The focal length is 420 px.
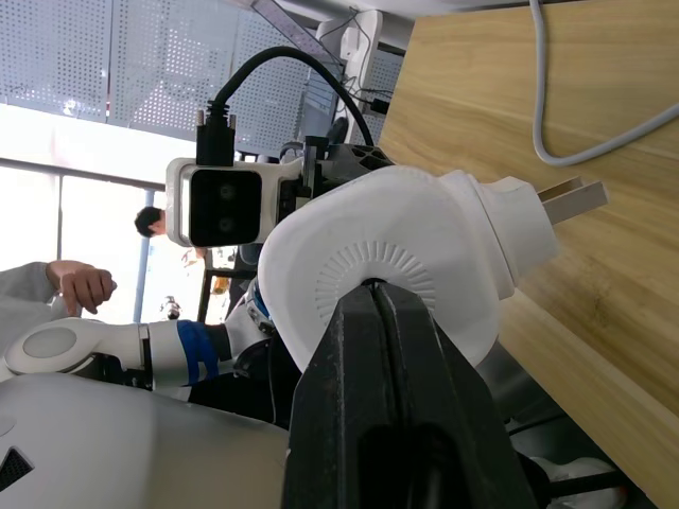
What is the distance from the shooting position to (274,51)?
239 mm

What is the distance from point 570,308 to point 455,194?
268 millimetres

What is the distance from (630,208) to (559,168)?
7.7 cm

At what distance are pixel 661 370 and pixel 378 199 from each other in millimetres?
273

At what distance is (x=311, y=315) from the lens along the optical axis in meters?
0.113

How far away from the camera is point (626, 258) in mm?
296

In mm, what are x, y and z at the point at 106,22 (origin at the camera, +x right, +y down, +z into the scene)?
(-740, -737, 1263)

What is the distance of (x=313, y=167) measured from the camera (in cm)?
24.4

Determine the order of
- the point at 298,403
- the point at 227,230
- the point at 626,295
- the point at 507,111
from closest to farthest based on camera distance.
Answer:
the point at 298,403 < the point at 227,230 < the point at 626,295 < the point at 507,111

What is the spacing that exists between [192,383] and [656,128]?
1.395ft

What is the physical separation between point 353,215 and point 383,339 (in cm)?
4.3

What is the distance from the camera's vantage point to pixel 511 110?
0.430 metres

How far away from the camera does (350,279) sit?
0.352 ft

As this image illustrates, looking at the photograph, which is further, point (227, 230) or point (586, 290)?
point (586, 290)

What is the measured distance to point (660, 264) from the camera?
27.6 centimetres

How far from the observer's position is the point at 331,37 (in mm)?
1067

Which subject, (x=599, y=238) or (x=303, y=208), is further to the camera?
(x=599, y=238)

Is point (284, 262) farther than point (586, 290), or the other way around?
point (586, 290)

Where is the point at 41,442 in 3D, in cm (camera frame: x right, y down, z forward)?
(-18.1, 11.2, 24.4)

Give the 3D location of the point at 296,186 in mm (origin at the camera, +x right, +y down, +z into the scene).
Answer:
(-27, -42, 244)

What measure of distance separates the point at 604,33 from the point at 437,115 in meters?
0.253

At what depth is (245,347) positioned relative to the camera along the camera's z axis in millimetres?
380

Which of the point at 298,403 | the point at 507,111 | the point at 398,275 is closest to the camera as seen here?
the point at 298,403
